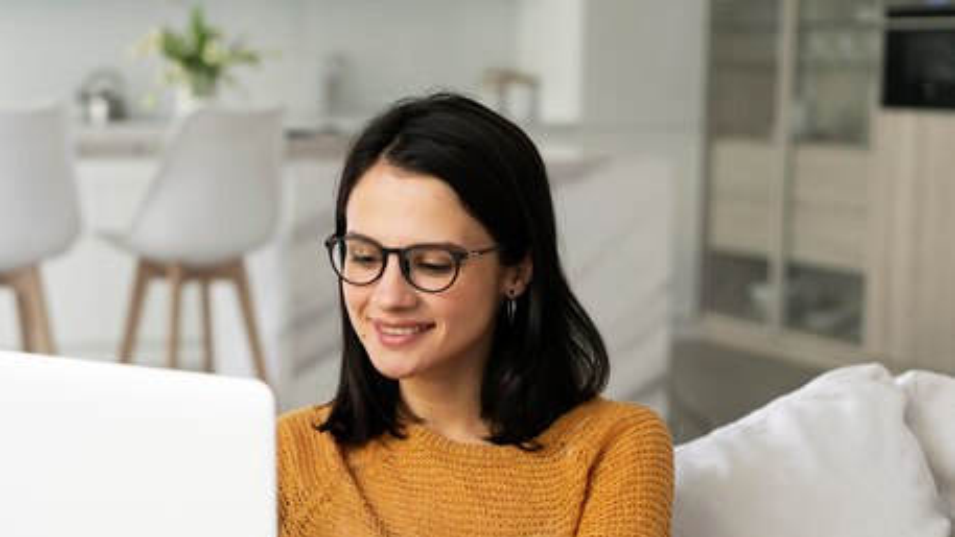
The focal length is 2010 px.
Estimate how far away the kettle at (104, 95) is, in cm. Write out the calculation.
Endpoints: (101, 66), (101, 123)
Actual span ≈ 21.2 cm
Apparent span = 123 - 66 = 57 px
Depth = focal length * actual span / apparent span = 2010 * 21.2 / 57 = 747.6 cm
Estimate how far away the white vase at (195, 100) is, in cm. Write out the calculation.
Endpoints: (174, 100), (215, 100)
Actual span ≈ 12.6 cm
Apparent span = 215 - 174 = 41 px
Depth = focal length * actual span / apparent span = 2010 * 12.6 / 41 = 617.7 cm
